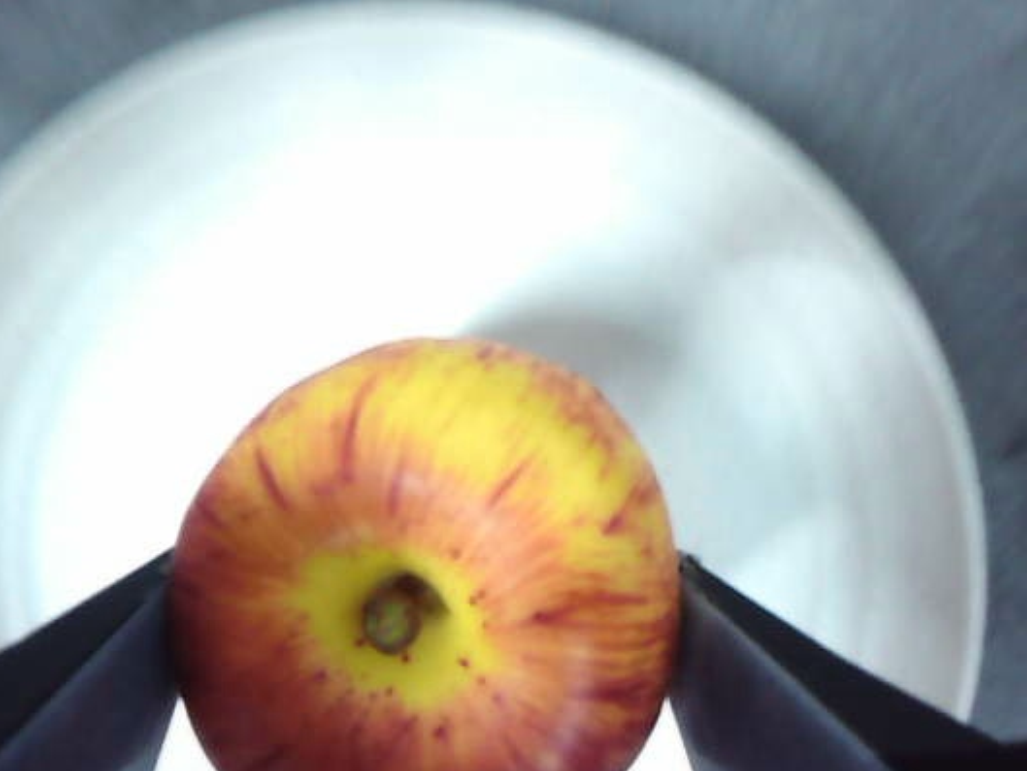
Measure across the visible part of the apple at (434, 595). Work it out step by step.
Actual size ≈ 6.4 cm
Edge pixels: (169, 624), (677, 570)
Size in pixels = √((677 - 169)² + (624 - 570)²) = 511 px
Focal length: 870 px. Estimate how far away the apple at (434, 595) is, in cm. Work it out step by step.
Distance from the camera = focal length · actual size / size in pixels = 870 · 6.4 / 511 = 10.9 cm
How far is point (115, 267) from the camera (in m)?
0.177
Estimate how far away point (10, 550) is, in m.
0.180
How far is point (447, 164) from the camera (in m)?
0.173
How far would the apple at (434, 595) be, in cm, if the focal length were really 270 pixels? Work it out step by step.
Distance from the camera = focal length · actual size / size in pixels = 270 · 6.4 / 511 = 3.4 cm
